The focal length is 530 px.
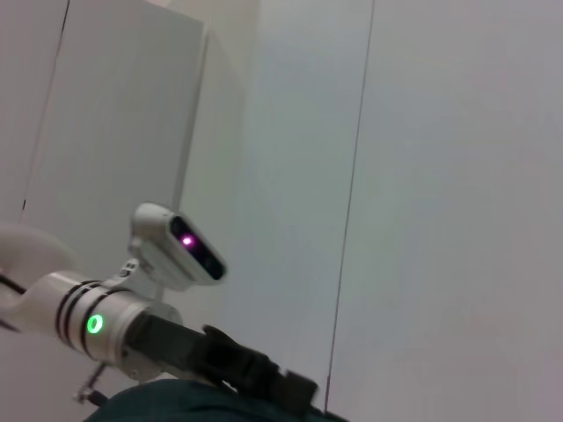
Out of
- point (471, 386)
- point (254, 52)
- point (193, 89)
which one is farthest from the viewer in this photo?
point (193, 89)

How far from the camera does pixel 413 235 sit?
61.1 centimetres

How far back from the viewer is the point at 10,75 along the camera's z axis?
117.1cm

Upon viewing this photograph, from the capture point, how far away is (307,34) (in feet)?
2.929

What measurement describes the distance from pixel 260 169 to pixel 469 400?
564mm

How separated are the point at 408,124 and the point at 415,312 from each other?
0.742 feet

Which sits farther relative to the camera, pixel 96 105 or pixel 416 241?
pixel 96 105

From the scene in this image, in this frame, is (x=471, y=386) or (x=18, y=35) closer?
(x=471, y=386)

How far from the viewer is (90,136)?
4.036 feet

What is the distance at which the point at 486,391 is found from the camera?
0.498 metres

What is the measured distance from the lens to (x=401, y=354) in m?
0.596

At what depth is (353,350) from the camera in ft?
2.190

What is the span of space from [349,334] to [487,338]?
0.206 m

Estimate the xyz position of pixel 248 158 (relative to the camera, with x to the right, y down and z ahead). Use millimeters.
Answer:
(-74, -104, 1013)

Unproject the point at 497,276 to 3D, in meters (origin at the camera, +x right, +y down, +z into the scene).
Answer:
(0.199, 0.060, 0.509)

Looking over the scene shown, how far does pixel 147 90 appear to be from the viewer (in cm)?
129.8

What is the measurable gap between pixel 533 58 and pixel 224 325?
0.678m

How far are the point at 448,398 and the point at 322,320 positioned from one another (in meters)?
0.230

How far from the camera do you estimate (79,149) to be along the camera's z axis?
3.995ft

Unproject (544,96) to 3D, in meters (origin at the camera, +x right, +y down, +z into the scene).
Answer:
(0.238, -0.109, 0.500)

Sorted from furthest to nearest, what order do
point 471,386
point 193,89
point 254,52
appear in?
point 193,89 → point 254,52 → point 471,386

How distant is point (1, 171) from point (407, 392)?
0.971 metres
